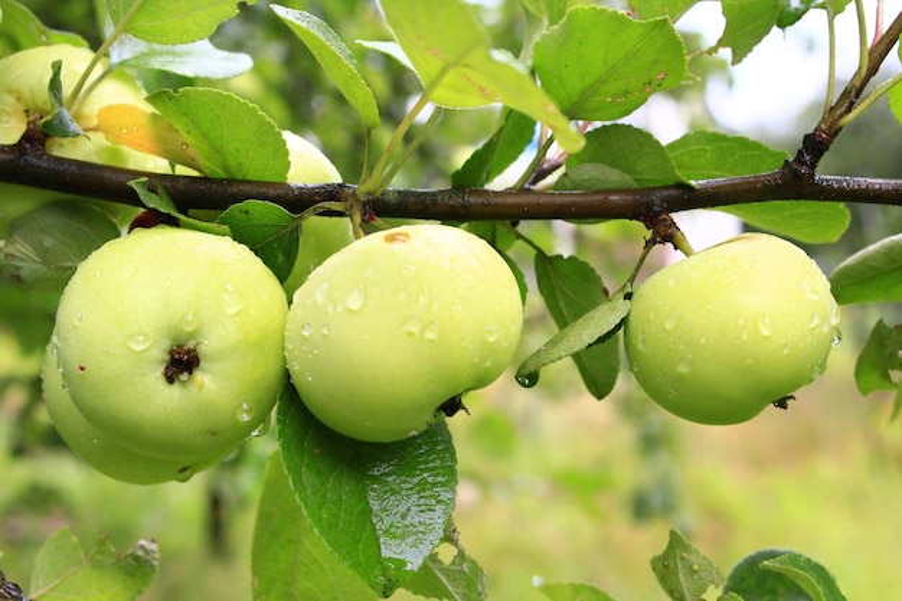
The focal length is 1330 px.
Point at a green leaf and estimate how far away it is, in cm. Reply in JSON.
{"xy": [371, 493], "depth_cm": 39.0}
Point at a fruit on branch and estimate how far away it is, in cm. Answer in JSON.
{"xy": [401, 329], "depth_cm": 36.3}
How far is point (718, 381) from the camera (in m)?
0.388
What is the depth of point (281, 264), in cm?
42.1
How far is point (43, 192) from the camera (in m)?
0.451
